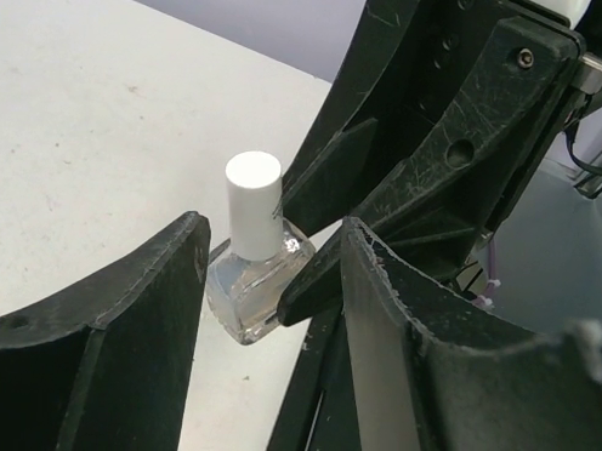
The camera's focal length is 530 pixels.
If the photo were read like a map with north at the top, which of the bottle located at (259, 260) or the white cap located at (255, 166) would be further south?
the bottle
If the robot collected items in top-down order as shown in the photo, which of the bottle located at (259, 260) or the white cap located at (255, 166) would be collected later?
the bottle
